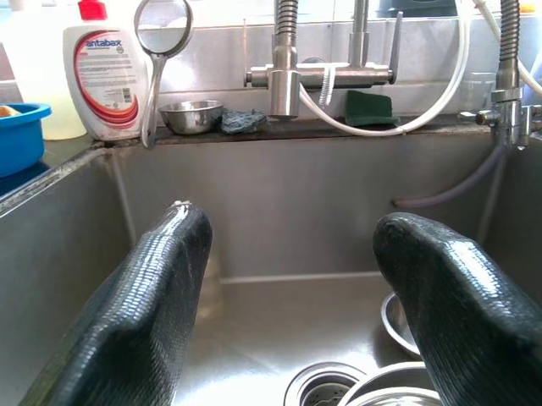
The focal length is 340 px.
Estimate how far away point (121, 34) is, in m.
0.395
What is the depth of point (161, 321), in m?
0.060
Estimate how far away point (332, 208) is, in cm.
47.6
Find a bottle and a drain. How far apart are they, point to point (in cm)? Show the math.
Bottle: pixel (106, 65), depth ≈ 39.6 cm
Drain: pixel (320, 385), depth ≈ 36.9 cm
Gap in the image plane ≈ 43.8 cm
Depth gap = 39.6 − 36.9 = 2.7 cm
Total distance = √(gap in the image plane² + depth gap²) = √(43.8² + 2.7²) = 43.9 cm
